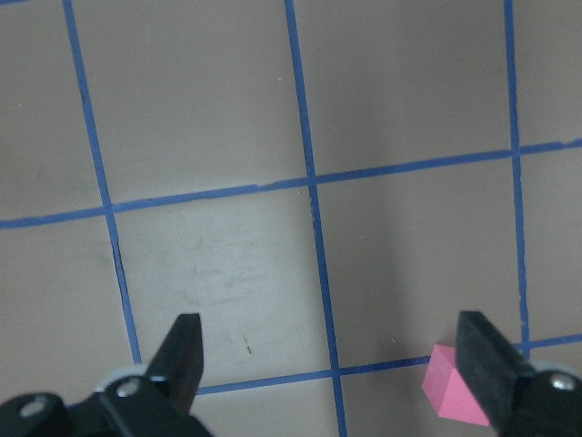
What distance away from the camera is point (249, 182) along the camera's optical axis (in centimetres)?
49.0

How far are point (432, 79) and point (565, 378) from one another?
0.437 meters

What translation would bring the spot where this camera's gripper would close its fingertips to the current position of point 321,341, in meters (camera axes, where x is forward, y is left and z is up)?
(0.359, -0.017, -0.113)

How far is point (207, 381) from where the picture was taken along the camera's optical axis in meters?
0.522

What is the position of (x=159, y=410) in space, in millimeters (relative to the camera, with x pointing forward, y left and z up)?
(89, 29, -40)

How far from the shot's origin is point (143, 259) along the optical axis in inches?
19.68

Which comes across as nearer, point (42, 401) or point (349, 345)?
point (42, 401)

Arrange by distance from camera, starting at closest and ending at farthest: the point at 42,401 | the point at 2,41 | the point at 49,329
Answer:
the point at 42,401
the point at 2,41
the point at 49,329

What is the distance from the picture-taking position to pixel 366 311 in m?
0.514

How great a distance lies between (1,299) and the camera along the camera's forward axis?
50.3cm

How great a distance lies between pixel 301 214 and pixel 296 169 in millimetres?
52

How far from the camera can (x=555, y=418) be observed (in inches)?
3.27

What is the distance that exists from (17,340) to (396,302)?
0.458 metres

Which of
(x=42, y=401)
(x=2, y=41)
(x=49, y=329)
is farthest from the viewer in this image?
(x=49, y=329)

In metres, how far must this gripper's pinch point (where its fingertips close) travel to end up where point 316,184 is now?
0.342

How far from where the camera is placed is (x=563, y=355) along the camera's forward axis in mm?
527

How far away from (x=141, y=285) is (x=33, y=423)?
0.439 meters

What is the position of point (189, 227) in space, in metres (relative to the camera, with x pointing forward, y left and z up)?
(0.496, 0.127, -0.012)

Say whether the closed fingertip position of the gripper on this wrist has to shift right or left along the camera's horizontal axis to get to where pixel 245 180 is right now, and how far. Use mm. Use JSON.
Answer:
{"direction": "left", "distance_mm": 73}

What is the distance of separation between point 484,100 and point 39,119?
0.503 m

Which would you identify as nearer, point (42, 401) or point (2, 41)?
point (42, 401)

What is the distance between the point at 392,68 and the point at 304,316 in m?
0.305

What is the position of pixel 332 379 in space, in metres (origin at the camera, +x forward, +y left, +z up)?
(0.525, -0.042, -0.200)

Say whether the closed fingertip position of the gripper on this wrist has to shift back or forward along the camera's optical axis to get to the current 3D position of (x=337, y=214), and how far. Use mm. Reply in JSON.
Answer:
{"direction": "forward", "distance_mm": 338}

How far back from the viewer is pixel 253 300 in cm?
51.0

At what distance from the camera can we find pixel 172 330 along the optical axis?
12.9 centimetres

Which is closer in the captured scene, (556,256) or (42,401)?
(42,401)
